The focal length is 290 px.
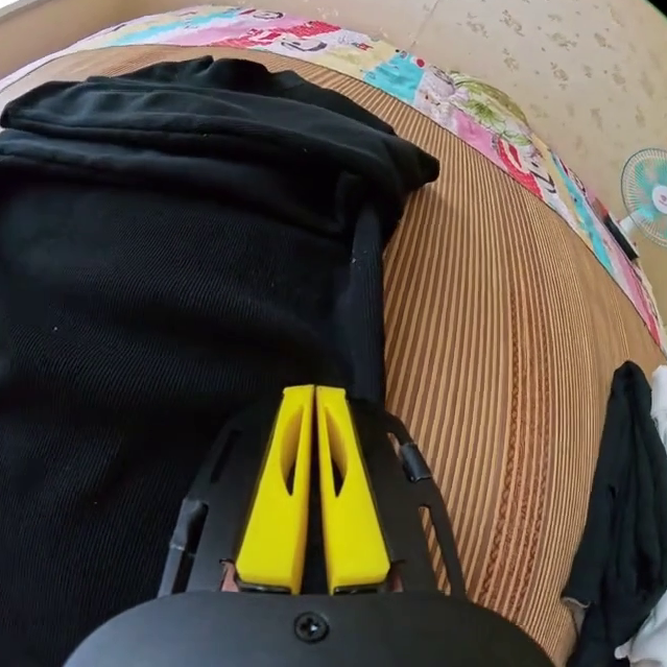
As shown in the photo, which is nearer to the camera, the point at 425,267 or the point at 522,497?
the point at 522,497

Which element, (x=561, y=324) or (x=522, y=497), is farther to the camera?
(x=561, y=324)

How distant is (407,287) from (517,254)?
0.768 ft

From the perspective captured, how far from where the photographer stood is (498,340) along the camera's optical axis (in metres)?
0.27

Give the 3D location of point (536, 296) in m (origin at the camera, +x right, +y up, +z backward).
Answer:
(0.262, 0.059, -0.338)

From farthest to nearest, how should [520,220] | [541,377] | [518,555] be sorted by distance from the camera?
[520,220], [541,377], [518,555]

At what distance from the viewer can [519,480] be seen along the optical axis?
0.675 ft

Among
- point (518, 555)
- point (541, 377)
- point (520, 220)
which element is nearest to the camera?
point (518, 555)

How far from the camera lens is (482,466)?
0.656 ft

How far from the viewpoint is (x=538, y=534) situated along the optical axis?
188mm

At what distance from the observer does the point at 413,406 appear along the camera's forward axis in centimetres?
20.3

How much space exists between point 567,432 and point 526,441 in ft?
0.28

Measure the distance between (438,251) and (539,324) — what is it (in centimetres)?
15.6

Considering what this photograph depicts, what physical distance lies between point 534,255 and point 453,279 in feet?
0.75

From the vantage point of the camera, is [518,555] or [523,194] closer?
[518,555]

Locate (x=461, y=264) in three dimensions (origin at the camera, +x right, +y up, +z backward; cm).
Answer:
(13.7, 7.8, -30.2)

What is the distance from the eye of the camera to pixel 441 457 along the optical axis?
7.46 inches

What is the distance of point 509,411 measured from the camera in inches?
9.23

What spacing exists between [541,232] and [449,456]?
477 mm

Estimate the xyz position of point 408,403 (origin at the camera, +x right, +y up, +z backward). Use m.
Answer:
(0.054, -0.048, -0.203)

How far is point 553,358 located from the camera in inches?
11.74

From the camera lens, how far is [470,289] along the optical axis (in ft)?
0.94

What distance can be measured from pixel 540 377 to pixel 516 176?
0.52m
